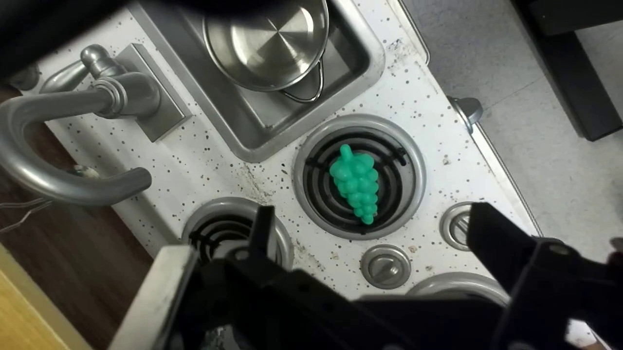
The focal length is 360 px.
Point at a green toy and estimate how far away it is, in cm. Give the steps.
Position in the image: (357, 182)
Edge pixels: (340, 146), (377, 214)
Span in pixels = √((377 − 340)² + (214 − 146)²) = 77 px
Physical span ≈ 7.7 cm
Distance from the camera = focal length × physical span ÷ span in pixels = 360 × 7.7 ÷ 77 = 36.0 cm
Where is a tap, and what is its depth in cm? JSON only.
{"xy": [138, 96], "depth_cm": 34.3}
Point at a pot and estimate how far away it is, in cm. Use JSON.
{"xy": [265, 46], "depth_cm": 38.1}
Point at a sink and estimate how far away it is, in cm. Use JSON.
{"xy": [311, 115], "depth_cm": 37.3}
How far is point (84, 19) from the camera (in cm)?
39.3
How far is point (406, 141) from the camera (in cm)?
35.5
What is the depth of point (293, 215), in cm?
41.6
